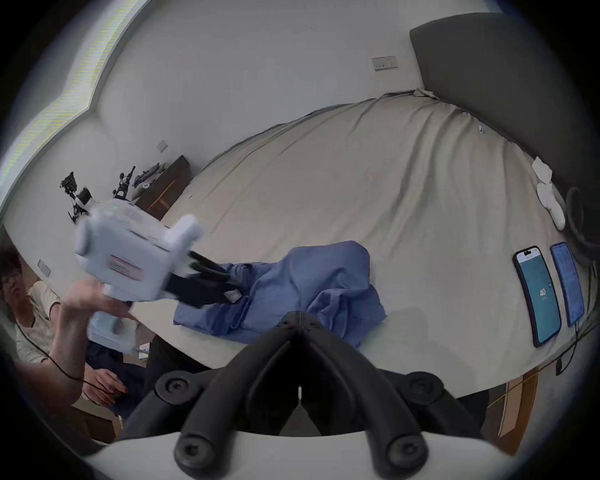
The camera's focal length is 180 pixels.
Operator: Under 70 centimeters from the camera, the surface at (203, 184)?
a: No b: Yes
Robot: a
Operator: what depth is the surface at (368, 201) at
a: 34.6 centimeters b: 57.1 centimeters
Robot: a
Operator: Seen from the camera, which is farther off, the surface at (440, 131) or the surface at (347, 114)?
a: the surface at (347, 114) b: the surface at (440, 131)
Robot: a
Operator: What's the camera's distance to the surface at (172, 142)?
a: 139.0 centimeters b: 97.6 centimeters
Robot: a
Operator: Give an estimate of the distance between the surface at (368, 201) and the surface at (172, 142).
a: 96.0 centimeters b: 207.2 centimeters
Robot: b
